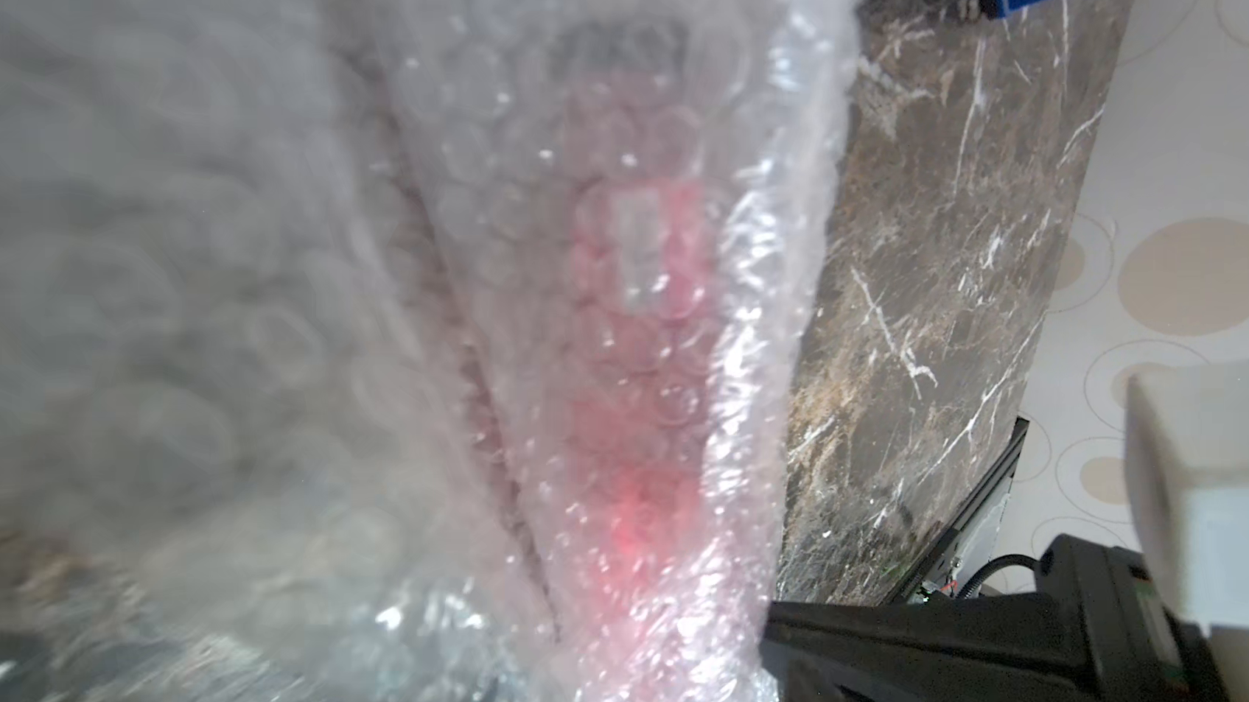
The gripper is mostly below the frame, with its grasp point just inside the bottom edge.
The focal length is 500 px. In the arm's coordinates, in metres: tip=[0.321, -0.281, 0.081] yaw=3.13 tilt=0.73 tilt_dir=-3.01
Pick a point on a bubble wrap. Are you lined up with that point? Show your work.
Bubble wrap: pixel (242, 297)
Going straight down, the gripper lands at: (495, 523)
Gap right in the picture: about -0.043 m
Gap up in the picture: about 0.067 m
Picture right, in the arm's axes = (cos(yaw), sin(yaw)) = (cos(3.13), sin(3.13)) = (-1.000, 0.012)
Picture up, in the arm's axes = (-sin(yaw), cos(yaw)) = (-0.012, -1.000)
Move = gap right * picture right + gap up * picture up = -0.043 * (-1.000, 0.012) + 0.067 * (-0.012, -1.000) = (0.042, -0.068) m
Target = tip + move = (0.321, -0.281) + (0.042, -0.068) = (0.363, -0.349) m
Length of the move = sqrt(0.042^2 + (-0.068)^2) = 0.080 m
Lined up (within 0.02 m)? 0.080 >= 0.02, so no
